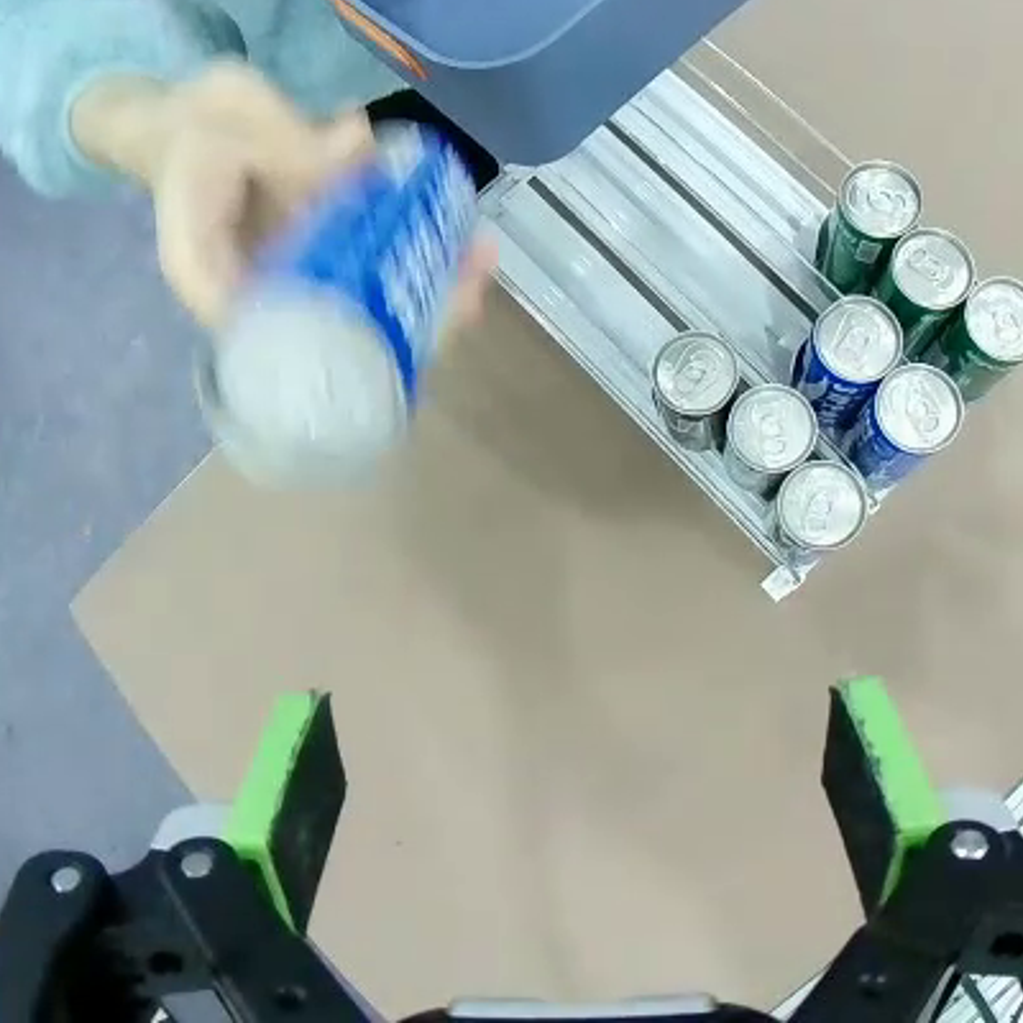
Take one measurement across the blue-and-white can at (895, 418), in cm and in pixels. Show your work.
Physical size ≈ 4.5 cm
Opposite edges: (875, 398), (931, 454)
Apparent size = √((931 − 875)² + (454 − 398)²) = 79 px
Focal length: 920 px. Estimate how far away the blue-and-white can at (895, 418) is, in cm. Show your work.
Distance = focal length × physical size / apparent size = 920 × 4.5 / 79 = 52.4 cm
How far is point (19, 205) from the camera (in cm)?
183.9
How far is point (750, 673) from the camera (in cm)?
61.4
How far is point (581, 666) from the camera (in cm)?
62.8
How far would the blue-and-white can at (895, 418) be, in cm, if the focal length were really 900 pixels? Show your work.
Distance = focal length × physical size / apparent size = 900 × 4.5 / 79 = 51.3 cm
